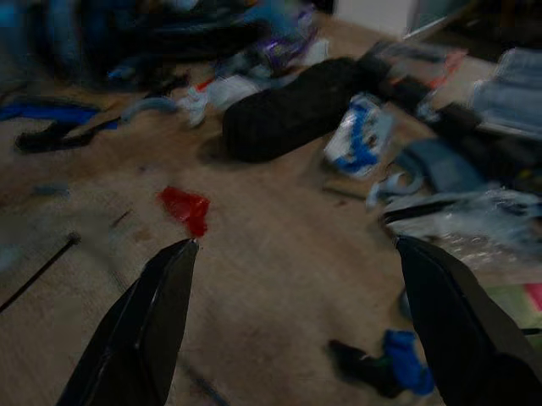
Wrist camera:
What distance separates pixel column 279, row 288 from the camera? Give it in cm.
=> 23.6 cm.
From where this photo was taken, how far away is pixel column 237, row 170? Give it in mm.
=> 334 mm.
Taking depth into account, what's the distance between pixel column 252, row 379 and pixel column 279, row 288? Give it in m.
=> 0.060 m.
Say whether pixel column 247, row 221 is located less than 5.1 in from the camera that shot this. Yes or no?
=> No.
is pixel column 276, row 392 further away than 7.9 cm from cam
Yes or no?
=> Yes.
